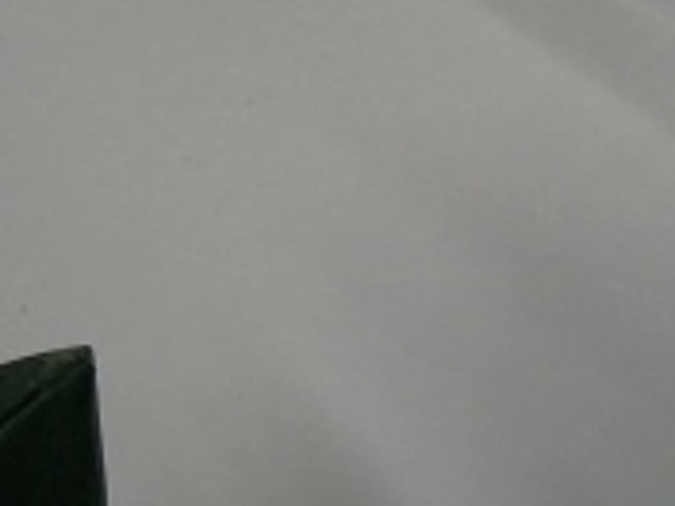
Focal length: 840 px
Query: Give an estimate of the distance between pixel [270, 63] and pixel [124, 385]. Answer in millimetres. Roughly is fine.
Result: about 96 millimetres
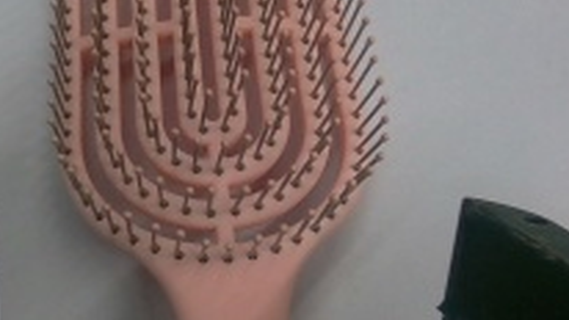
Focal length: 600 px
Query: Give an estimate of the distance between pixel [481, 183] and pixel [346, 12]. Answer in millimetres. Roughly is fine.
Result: about 55 millimetres
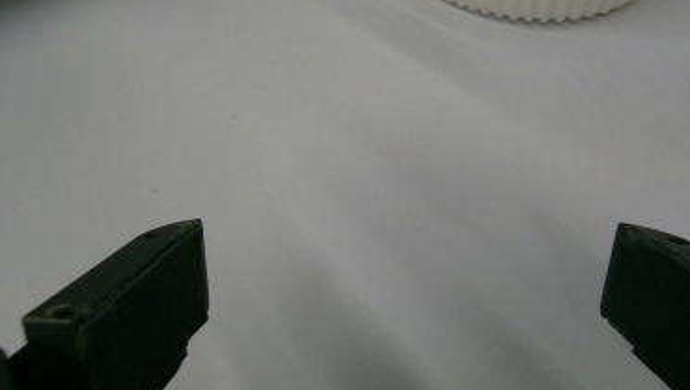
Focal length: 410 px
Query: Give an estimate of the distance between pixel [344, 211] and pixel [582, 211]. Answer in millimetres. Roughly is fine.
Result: about 87 millimetres
